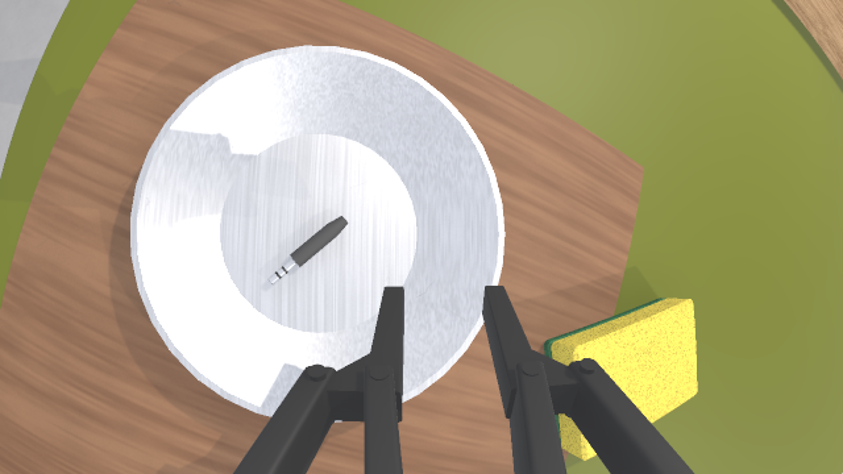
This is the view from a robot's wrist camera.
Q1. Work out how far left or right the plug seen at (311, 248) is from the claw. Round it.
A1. Left 5 cm

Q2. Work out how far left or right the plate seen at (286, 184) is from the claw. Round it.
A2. Left 7 cm

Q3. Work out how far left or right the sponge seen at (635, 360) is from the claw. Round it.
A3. Right 11 cm

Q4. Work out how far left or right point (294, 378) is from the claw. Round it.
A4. Left 6 cm

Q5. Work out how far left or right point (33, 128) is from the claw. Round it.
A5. Left 20 cm

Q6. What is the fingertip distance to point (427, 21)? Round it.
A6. ~16 cm

